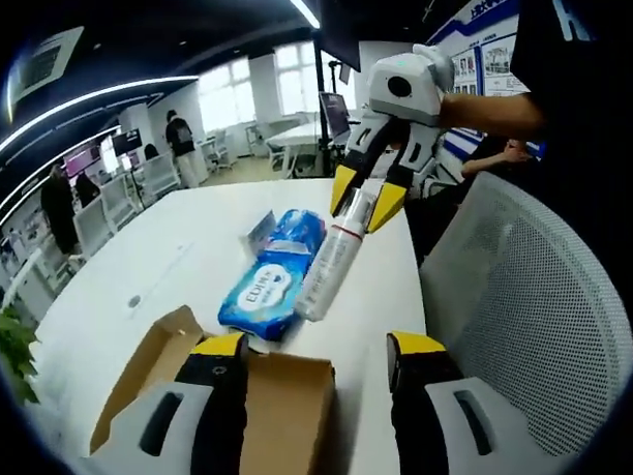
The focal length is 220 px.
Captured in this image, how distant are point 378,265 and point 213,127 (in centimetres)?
590.9

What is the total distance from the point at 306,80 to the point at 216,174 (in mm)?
2899

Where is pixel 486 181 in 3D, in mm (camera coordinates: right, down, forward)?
(260, -86, 252)

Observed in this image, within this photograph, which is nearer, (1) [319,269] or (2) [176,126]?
(1) [319,269]

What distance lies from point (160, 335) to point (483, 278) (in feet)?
1.63

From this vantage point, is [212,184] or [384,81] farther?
[212,184]

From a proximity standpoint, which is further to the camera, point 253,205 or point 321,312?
point 253,205

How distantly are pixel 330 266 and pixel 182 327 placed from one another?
0.751ft

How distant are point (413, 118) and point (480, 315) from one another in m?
0.25

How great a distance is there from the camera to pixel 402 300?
330 mm

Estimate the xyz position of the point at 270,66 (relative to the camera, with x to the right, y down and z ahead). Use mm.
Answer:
(-1078, -3950, 3839)

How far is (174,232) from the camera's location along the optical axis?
0.62 metres

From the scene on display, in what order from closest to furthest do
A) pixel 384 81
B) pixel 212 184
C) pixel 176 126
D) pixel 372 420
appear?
pixel 384 81 → pixel 372 420 → pixel 176 126 → pixel 212 184

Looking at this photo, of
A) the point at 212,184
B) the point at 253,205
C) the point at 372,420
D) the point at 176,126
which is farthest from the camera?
the point at 212,184

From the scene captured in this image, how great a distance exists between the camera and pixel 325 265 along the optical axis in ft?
0.58

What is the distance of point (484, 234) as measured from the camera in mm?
242

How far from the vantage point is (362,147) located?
20.2 centimetres

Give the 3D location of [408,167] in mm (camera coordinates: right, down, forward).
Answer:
(83, -64, 180)

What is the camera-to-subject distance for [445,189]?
3.179 ft

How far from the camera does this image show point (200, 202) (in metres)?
0.81

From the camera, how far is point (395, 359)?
0.08 metres

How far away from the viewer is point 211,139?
4.08m

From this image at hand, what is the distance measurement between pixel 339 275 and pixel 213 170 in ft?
15.93
